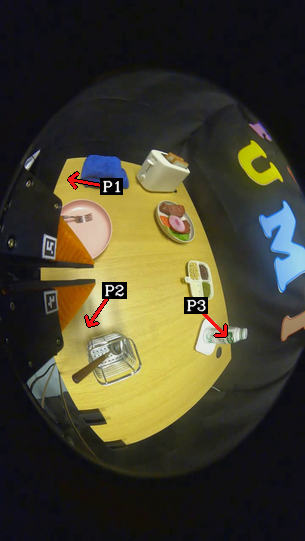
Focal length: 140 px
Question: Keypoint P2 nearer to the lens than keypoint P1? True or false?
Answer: true

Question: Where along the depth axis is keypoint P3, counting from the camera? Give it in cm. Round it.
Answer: 37 cm

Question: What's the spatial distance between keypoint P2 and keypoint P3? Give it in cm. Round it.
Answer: 49 cm

